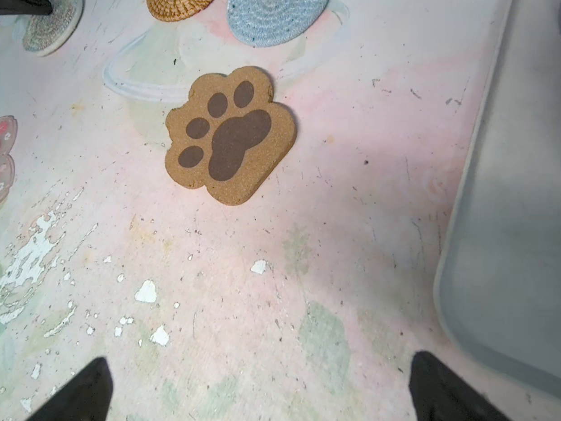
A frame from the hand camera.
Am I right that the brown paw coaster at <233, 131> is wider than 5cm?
yes
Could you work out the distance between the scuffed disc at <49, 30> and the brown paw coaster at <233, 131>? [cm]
34.4cm
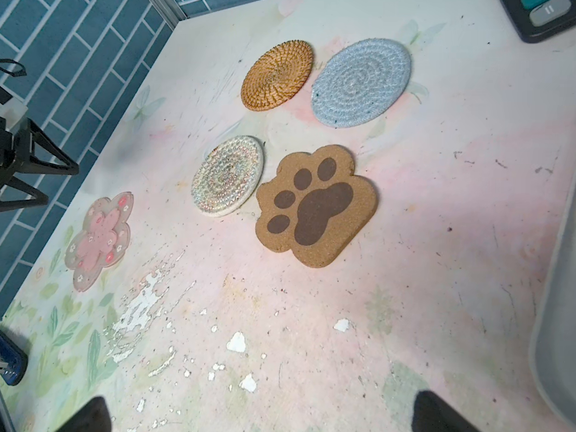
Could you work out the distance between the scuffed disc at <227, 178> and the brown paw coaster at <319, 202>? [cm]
13.4cm
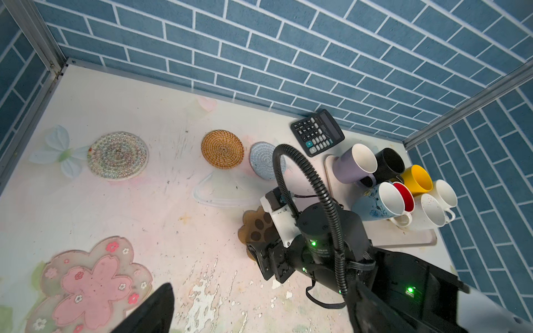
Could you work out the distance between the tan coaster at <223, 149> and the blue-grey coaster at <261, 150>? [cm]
10.7cm
